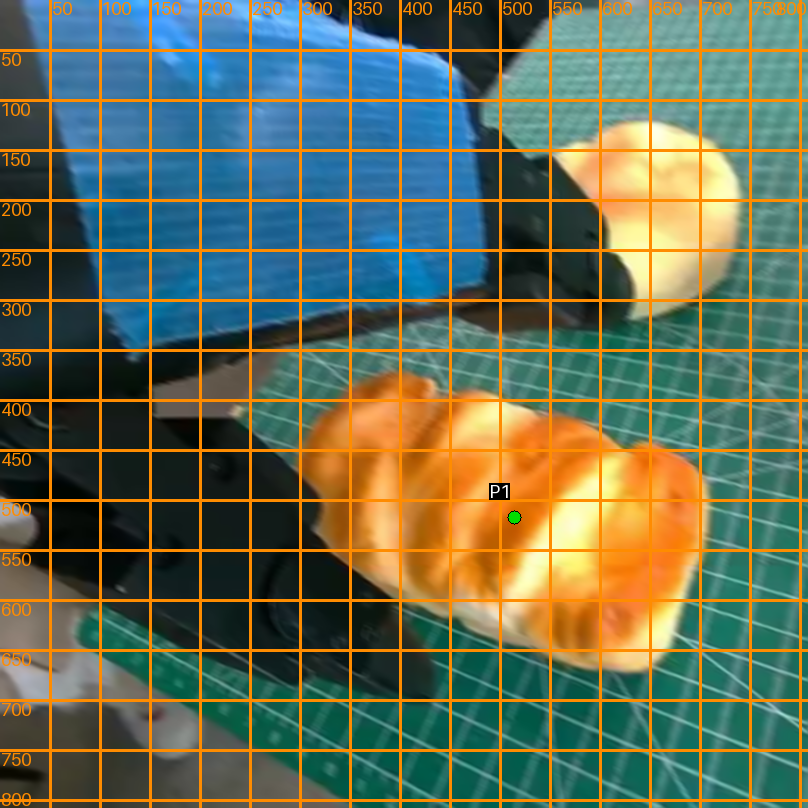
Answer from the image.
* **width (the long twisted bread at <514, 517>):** 5.7 cm
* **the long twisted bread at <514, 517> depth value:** 15.2 cm
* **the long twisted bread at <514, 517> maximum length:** 10.5 cm
